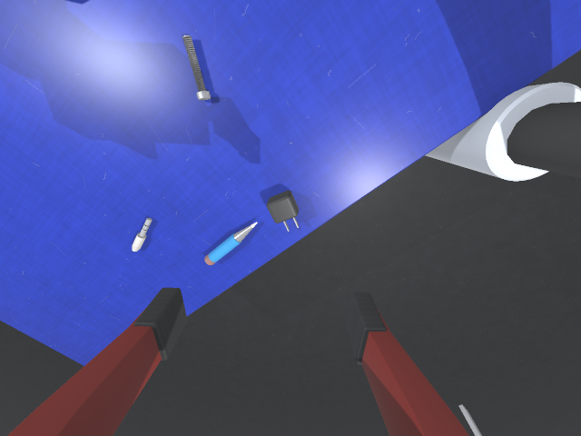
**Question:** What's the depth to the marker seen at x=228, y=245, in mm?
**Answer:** about 279 mm

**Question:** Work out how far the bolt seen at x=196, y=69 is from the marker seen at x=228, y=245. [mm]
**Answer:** about 192 mm

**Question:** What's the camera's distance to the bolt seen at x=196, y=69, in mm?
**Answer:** about 205 mm

